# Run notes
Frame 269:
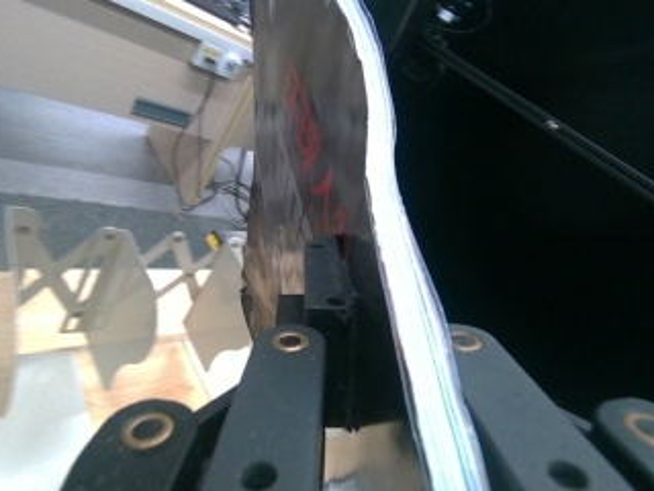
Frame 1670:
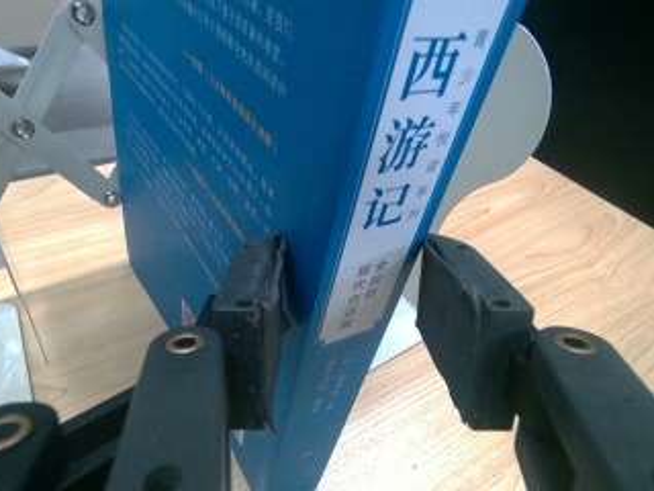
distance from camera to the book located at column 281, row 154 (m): 0.088
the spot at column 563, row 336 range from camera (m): 0.071
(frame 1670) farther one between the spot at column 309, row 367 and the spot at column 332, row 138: spot at column 309, row 367
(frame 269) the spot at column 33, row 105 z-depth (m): 1.828
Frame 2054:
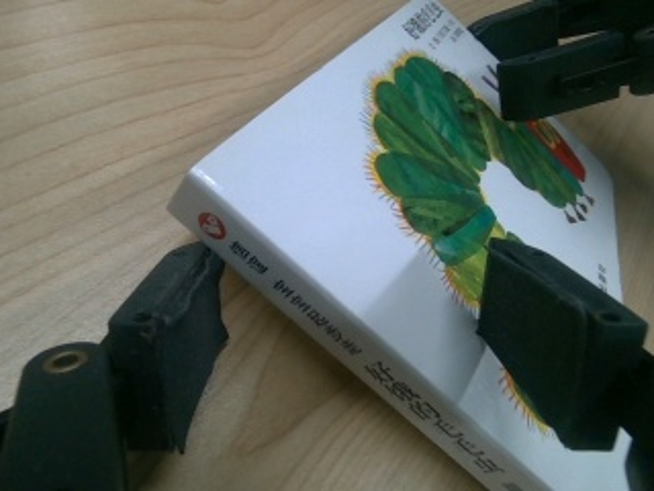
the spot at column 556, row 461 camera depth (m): 0.097
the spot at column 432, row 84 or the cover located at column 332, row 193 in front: cover located at column 332, row 193
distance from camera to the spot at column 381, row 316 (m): 0.088
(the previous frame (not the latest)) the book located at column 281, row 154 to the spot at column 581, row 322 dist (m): 0.300
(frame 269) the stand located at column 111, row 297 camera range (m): 0.398
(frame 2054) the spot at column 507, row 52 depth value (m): 0.219
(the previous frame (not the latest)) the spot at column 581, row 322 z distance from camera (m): 0.314
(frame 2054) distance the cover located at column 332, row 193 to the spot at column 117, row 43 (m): 0.095
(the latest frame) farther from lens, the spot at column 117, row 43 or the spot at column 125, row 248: spot at column 117, row 43
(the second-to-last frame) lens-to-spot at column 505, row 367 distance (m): 0.076
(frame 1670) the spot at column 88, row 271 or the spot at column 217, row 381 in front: spot at column 217, row 381
